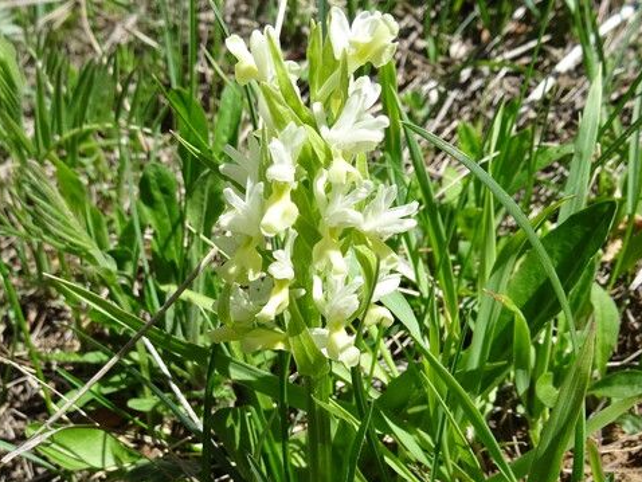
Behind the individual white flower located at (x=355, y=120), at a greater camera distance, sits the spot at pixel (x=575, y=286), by 0.081 m.
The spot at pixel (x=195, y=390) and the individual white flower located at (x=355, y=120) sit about 0.163 m from each other.
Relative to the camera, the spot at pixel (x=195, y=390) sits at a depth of 0.454 m.
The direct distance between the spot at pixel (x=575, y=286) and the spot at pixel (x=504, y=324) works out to 0.025 m.
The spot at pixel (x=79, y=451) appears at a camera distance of 0.414 m.
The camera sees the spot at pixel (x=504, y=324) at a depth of 0.405 m.
